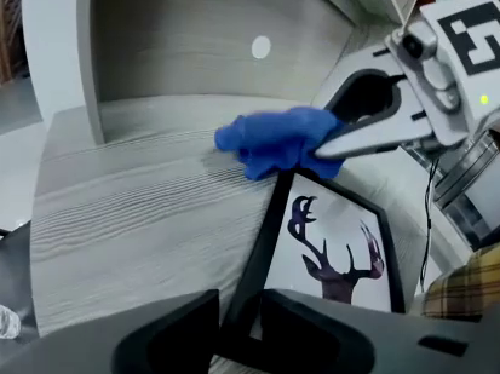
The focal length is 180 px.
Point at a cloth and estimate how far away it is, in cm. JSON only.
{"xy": [268, 141], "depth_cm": 13.6}
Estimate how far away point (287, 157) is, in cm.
15.9
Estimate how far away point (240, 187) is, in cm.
18.2
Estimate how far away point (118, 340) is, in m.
0.041
